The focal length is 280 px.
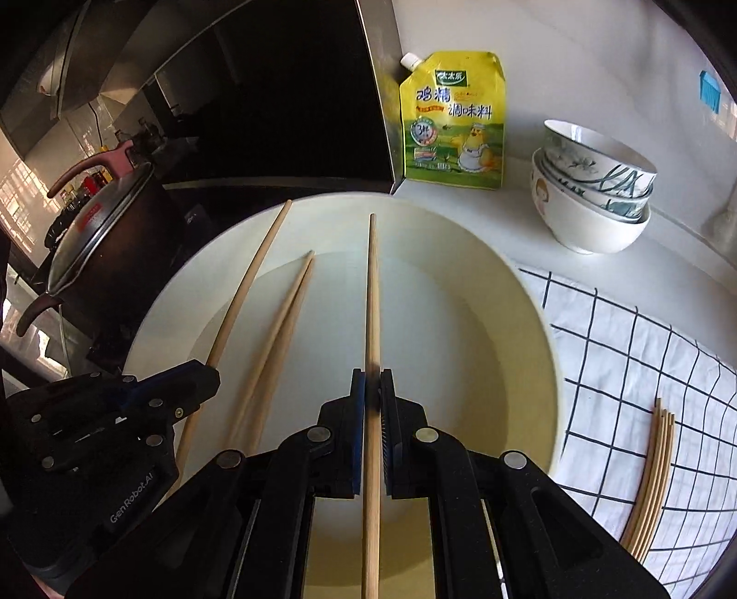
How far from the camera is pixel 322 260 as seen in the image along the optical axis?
0.242 meters

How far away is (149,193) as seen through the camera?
19.6 centimetres

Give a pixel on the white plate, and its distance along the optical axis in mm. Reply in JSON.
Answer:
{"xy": [461, 240], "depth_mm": 169}

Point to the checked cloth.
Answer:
(622, 350)

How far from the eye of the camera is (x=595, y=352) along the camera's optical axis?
17.3 cm

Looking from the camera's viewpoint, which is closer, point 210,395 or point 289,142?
point 210,395

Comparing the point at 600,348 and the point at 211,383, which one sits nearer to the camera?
the point at 211,383

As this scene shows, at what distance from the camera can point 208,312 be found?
0.233 metres

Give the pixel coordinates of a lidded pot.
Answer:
[92, 240]

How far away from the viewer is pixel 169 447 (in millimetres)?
76

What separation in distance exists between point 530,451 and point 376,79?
1.065 ft

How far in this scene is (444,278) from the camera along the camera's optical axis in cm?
20.3

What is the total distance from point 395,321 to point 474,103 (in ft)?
0.854

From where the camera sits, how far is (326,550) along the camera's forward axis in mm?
125

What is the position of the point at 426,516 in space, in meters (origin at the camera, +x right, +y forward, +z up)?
(0.033, 0.129, -0.116)

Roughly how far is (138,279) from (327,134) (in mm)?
267

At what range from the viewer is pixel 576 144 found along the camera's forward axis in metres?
0.138

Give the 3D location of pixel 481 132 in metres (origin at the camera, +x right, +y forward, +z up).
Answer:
(0.126, 0.253, 0.204)

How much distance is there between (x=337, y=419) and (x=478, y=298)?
133 mm

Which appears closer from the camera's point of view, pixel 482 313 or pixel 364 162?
pixel 482 313
